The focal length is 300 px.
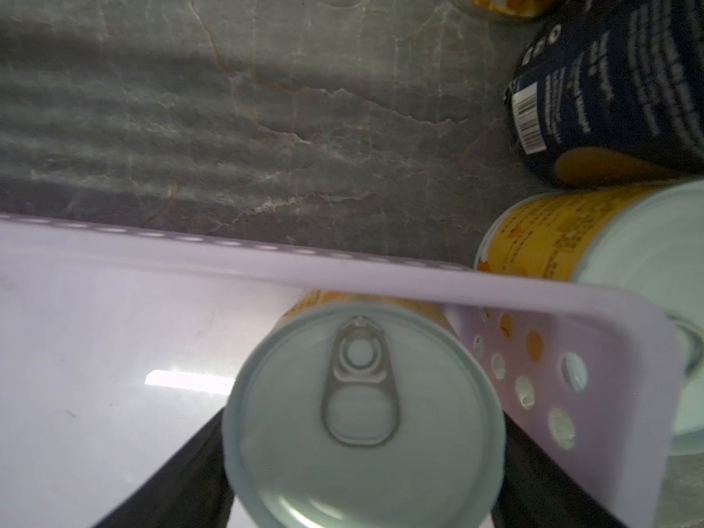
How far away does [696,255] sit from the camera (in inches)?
3.08

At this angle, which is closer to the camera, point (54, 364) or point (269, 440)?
point (269, 440)

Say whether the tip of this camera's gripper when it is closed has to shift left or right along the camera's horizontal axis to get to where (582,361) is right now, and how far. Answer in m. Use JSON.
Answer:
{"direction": "right", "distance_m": 0.052}

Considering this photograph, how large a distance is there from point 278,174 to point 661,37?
124 millimetres

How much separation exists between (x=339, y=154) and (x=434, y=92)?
4.8 centimetres

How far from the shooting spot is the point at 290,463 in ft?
0.219

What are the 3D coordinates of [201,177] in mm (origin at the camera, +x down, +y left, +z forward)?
(-36, 66, 131)

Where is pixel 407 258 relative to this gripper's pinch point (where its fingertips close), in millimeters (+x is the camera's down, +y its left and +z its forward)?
(-51, -24, 42)

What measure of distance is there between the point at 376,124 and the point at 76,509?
0.753 ft

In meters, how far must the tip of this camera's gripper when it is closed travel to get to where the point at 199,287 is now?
0.091

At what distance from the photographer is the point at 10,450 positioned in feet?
0.485

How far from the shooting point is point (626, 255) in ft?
0.257

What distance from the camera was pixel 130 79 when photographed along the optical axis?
0.409 feet

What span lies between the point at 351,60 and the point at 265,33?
1.45 inches

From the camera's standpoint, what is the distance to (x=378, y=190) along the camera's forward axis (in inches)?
5.24

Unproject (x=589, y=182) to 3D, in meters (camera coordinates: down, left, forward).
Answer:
(-0.029, -0.089, 0.110)

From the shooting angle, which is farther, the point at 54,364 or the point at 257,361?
the point at 54,364

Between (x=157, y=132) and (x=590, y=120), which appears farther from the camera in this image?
(x=157, y=132)

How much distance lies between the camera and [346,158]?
0.429 ft

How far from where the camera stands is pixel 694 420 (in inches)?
3.43

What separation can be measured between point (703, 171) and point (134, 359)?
8.59 inches

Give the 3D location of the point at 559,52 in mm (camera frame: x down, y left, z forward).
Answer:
(-68, -72, 100)

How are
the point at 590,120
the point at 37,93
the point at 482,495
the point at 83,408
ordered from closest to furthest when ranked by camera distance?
the point at 482,495 < the point at 590,120 < the point at 37,93 < the point at 83,408

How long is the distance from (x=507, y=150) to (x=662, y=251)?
2.79 inches

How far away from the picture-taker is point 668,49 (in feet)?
0.221

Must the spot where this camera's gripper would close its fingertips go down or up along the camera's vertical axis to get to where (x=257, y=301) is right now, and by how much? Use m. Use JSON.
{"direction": "up", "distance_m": 0.033}

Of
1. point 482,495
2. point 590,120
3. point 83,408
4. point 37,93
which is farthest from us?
point 83,408
